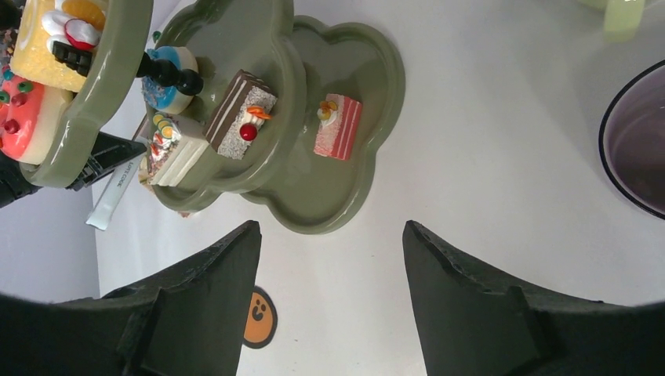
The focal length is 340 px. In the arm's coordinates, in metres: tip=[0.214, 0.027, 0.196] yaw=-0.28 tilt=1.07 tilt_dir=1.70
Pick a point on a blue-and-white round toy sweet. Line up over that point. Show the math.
Blue-and-white round toy sweet: at (165, 98)
Spot straight below the gripper: (460, 214)
Offset right in the image ≈ -0.226 m
Offset up in the image ≈ 0.110 m
Image right, in the arm's axes = (cos(yaw), sin(yaw)) = (cos(-0.28), sin(-0.28)) = (0.961, -0.276)
Image up, in the arm's axes = (-sin(yaw), cos(yaw)) = (0.276, 0.961)
Move = offset right * image right + offset up * image up = -0.226 * (0.961, -0.276) + 0.110 * (0.276, 0.961) = (-0.187, 0.168) m
New position = tip + move = (0.214, 0.027) + (-0.187, 0.168) = (0.027, 0.195) m
Length of the move = sqrt((-0.187)^2 + 0.168^2) = 0.251 m
Lined up already (within 0.02 m)? 0.251 >= 0.02, so no
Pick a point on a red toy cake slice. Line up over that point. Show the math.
Red toy cake slice: at (340, 110)
Spot straight below the gripper: (460, 214)
Offset right in the image ≈ -0.110 m
Offset up in the image ≈ 0.106 m
Image right, in the arm's axes = (cos(yaw), sin(yaw)) = (cos(-0.28), sin(-0.28)) = (0.961, -0.276)
Image up, in the arm's axes = (-sin(yaw), cos(yaw)) = (0.276, 0.961)
Move = offset right * image right + offset up * image up = -0.110 * (0.961, -0.276) + 0.106 * (0.276, 0.961) = (-0.076, 0.132) m
New position = tip + move = (0.214, 0.027) + (-0.076, 0.132) = (0.138, 0.159) m
Length of the move = sqrt((-0.076)^2 + 0.132^2) = 0.152 m
Lined up already (within 0.02 m)? 0.152 >= 0.02, so no
